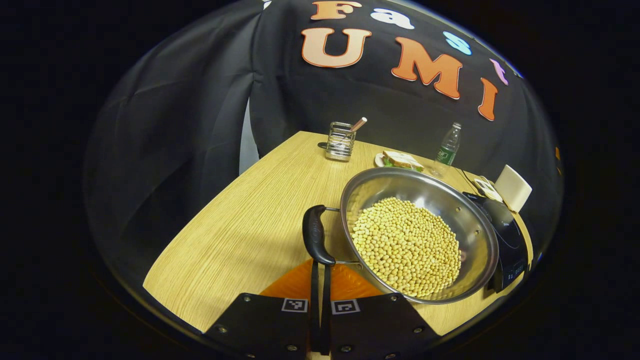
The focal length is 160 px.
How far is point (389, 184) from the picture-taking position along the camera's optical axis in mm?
301

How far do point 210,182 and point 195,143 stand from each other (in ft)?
0.740

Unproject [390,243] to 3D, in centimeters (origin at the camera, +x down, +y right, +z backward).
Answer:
(10.6, 10.8, -21.3)

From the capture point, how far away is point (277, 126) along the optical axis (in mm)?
759

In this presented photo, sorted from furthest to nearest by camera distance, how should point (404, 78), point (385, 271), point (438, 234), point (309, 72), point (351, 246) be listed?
1. point (309, 72)
2. point (404, 78)
3. point (438, 234)
4. point (385, 271)
5. point (351, 246)

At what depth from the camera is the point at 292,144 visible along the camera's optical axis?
0.507 m

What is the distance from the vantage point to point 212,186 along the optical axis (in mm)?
642

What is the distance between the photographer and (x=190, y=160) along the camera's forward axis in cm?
50.1

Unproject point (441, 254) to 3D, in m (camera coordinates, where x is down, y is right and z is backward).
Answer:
(0.138, 0.207, -0.187)

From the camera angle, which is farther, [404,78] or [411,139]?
[411,139]

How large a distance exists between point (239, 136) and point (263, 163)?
1.471ft

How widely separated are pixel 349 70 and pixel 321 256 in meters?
0.752

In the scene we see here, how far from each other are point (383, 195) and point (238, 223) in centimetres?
27.3

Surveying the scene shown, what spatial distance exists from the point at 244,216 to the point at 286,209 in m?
0.074

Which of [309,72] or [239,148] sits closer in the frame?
[309,72]

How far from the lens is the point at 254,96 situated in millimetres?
631

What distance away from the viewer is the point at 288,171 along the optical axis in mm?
364

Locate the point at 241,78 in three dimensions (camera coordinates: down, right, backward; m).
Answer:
(-0.557, -0.371, -0.528)

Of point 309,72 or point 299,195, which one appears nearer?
point 299,195

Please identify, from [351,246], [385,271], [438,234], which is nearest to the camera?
[351,246]

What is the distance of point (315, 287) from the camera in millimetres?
90

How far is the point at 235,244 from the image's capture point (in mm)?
191

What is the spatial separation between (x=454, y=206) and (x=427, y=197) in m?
0.073
